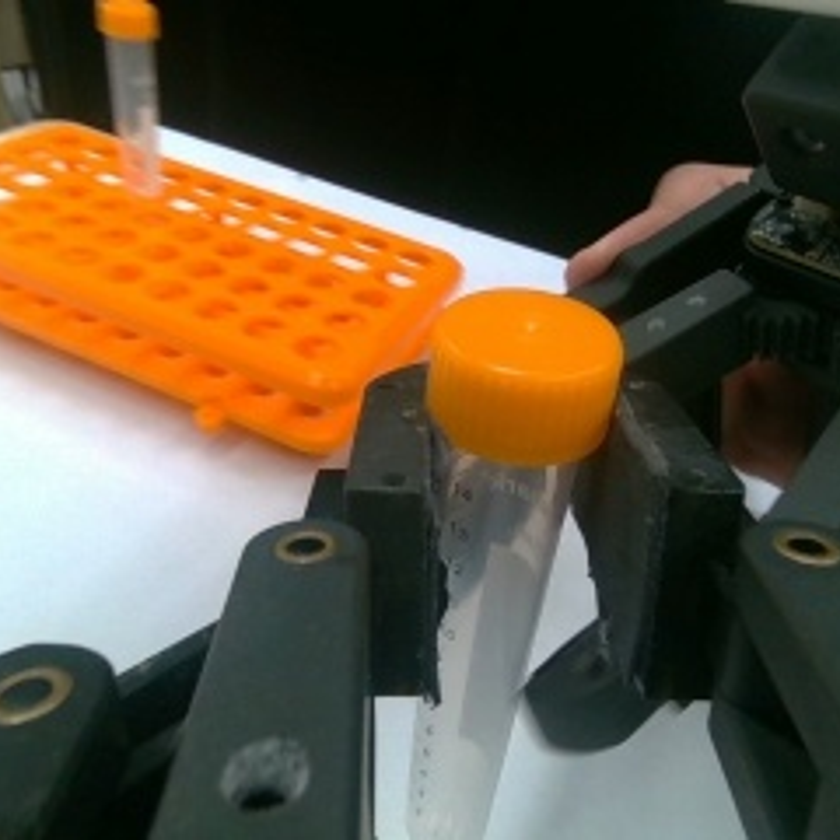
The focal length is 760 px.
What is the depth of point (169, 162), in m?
0.387
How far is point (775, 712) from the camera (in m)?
0.072
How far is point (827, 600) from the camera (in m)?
0.065
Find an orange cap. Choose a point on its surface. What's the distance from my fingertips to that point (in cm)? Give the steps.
Where the fingertips would meet: pixel (497, 433), depth ~ 11.2 cm
Orange cap: pixel (523, 376), depth ~ 8.8 cm
Ahead = object depth - fingertip depth = 8.8 - 11.2 = -2.4 cm
Right of the fingertips ~ 0.1 cm
Down from the fingertips ~ -0.7 cm
Total distance = sqrt(ahead**2 + right**2 + down**2) = sqrt((-2.4)**2 + 0.1**2 + (-0.7)**2) = 2.5 cm
